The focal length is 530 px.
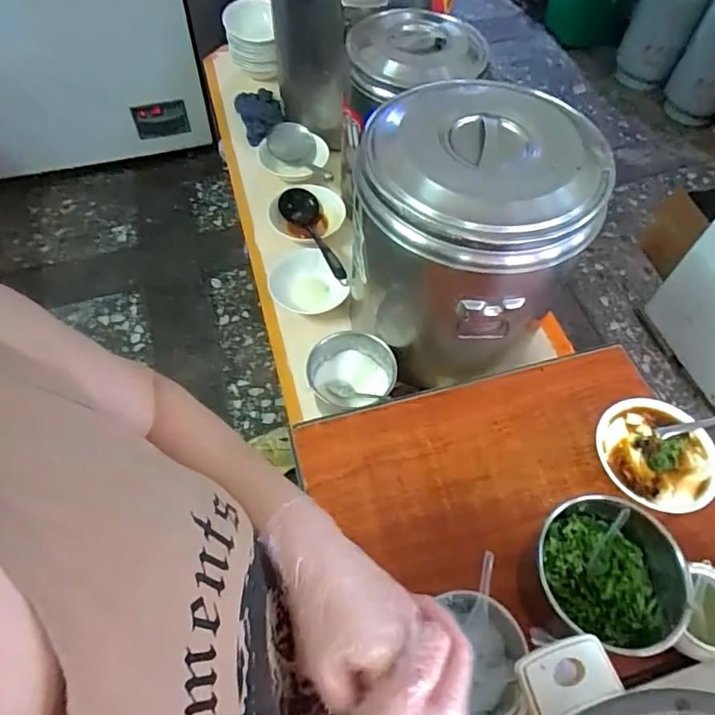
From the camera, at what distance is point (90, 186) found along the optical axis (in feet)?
6.885

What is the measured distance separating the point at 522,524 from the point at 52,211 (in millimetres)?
2076

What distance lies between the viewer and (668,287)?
1.686 m

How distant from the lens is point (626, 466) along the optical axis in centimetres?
76.6

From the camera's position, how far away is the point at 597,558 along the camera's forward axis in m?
0.697

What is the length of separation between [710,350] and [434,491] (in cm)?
131.3

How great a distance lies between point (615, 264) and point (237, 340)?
4.658 ft

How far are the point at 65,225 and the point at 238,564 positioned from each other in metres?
2.119

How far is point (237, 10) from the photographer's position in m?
1.497

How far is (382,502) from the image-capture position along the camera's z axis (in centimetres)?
79.7

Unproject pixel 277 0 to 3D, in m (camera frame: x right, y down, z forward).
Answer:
(-0.183, -0.820, 1.209)

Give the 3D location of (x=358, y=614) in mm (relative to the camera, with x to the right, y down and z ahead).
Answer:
(1, 165, 338)

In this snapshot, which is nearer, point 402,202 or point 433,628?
point 433,628

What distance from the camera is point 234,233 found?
2.048m

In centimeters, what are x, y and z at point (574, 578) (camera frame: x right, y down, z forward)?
(28.3, 28.8, 68.7)

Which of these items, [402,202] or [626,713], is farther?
[402,202]

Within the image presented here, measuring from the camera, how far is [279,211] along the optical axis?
3.993 feet

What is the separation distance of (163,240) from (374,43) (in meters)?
1.362

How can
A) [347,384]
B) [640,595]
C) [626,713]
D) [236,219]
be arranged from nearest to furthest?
[626,713], [640,595], [347,384], [236,219]

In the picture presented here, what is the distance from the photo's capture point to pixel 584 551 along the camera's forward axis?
69.7 cm

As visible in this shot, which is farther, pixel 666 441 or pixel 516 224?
pixel 666 441

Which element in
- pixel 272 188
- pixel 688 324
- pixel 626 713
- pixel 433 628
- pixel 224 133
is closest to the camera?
pixel 433 628

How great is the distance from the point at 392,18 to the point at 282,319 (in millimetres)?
618
